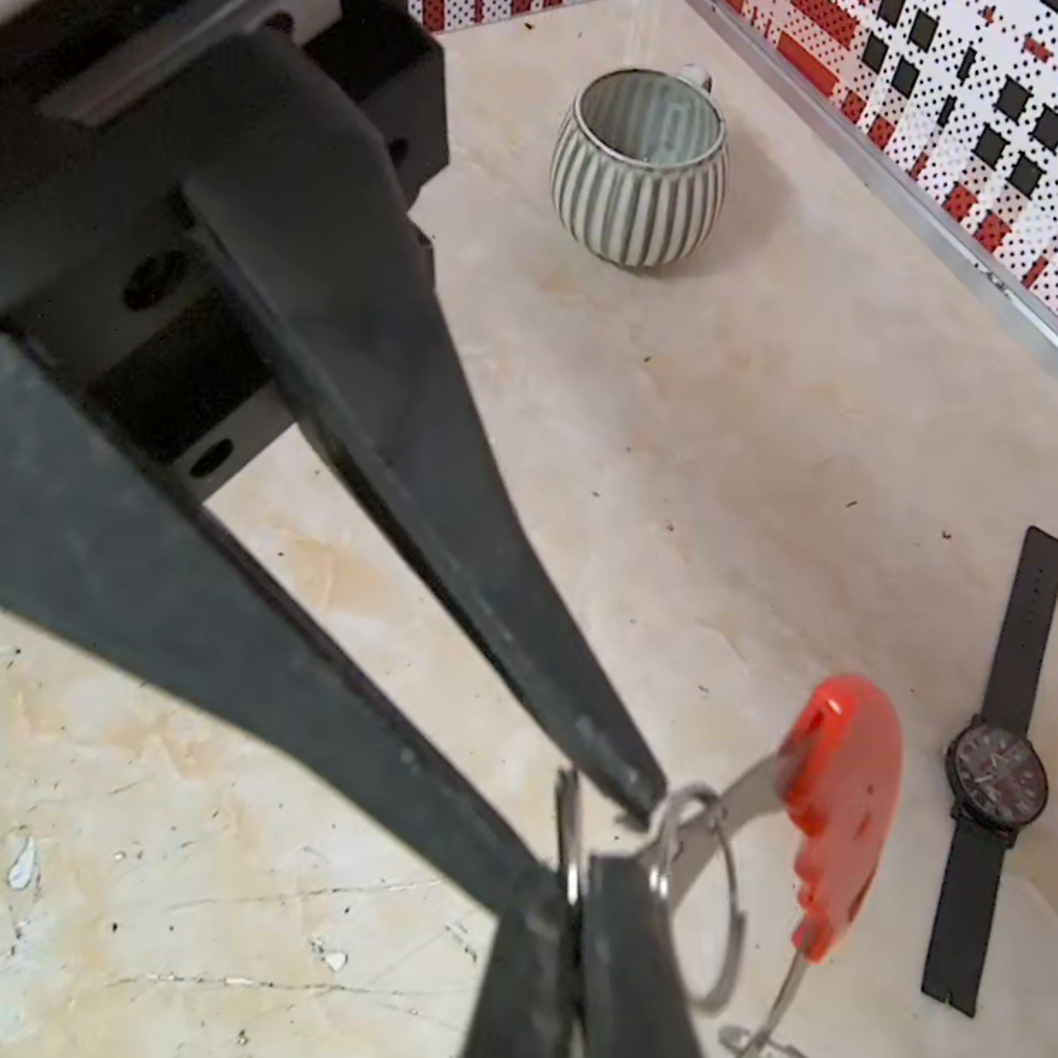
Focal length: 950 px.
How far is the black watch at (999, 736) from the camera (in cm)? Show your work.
Real span ≈ 19.0 cm
Edges: (972, 1013), (1017, 566)
Apparent span = √((1017 − 972)² + (1013 − 566)²) = 449 px
Distance from the camera = focal length × real span / apparent span = 950 × 19.0 / 449 = 40.2 cm
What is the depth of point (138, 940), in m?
0.338
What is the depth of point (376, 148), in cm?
10.8
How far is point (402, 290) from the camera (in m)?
0.106
